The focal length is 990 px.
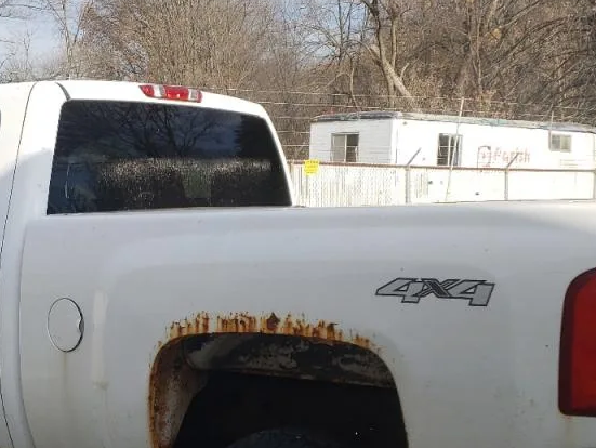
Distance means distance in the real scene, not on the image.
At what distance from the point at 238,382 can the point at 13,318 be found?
86cm

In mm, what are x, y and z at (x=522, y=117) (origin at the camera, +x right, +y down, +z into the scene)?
(8462, -3945, 39171)

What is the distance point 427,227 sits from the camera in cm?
273

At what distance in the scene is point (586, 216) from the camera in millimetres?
2543

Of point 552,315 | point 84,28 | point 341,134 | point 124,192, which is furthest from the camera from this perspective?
point 84,28

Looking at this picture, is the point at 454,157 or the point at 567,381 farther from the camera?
the point at 454,157

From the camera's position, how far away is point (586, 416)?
2521mm

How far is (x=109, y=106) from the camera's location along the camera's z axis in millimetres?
4124

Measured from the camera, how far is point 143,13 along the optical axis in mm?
42348

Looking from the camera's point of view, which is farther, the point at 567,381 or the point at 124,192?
the point at 124,192

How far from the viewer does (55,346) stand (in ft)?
11.2

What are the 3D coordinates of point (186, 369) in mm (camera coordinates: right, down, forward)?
(-384, 500, 3346)

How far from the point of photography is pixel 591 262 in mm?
2491

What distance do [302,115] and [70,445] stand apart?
35.1 meters

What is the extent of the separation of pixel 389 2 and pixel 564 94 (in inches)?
502

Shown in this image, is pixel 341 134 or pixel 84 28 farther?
pixel 84 28

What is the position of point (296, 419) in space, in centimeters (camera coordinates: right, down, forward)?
(0, 69, 343)

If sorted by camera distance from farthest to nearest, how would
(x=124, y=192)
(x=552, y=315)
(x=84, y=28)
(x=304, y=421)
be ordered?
1. (x=84, y=28)
2. (x=124, y=192)
3. (x=304, y=421)
4. (x=552, y=315)

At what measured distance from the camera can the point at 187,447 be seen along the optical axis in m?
3.50

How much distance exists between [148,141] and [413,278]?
1.89 meters

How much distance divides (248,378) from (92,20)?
42.7 metres

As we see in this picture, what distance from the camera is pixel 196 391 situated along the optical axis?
3433 millimetres

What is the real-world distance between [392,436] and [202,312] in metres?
0.75
